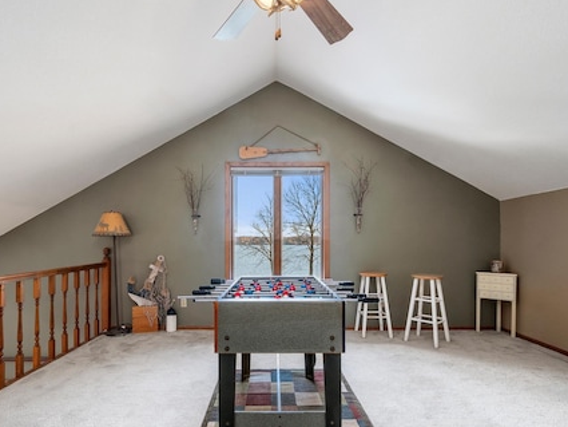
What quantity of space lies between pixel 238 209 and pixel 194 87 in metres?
1.53

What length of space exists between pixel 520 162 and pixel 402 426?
2.68 m

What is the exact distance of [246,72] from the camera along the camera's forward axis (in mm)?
4110

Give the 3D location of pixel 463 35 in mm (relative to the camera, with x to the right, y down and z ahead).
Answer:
(1107, -1098, 2534)

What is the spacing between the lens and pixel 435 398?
2597 millimetres

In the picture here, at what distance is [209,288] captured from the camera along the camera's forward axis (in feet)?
7.55

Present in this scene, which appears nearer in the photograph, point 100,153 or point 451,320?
point 100,153

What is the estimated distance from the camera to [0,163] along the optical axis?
3.06m

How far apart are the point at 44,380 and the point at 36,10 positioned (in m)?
2.47

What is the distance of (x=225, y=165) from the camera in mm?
4676

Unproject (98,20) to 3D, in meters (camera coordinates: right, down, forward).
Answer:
(-1.11, -1.15, 2.37)

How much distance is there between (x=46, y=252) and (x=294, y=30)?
11.9 ft

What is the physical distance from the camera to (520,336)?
14.0 ft

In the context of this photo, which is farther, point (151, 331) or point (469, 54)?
point (151, 331)

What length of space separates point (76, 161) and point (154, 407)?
2.52 meters

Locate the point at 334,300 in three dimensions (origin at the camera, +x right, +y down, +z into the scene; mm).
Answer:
(229, 397, 1788)

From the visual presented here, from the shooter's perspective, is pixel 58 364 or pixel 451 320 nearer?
pixel 58 364

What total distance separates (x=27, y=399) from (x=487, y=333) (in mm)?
4377

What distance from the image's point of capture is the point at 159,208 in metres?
4.61

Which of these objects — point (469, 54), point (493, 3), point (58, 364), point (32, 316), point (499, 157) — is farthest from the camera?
point (32, 316)

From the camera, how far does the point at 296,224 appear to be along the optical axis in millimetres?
4756

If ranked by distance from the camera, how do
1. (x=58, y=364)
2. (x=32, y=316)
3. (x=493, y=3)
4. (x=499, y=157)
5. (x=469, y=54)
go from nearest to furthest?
(x=493, y=3) → (x=469, y=54) → (x=58, y=364) → (x=499, y=157) → (x=32, y=316)

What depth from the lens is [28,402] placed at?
95.7 inches
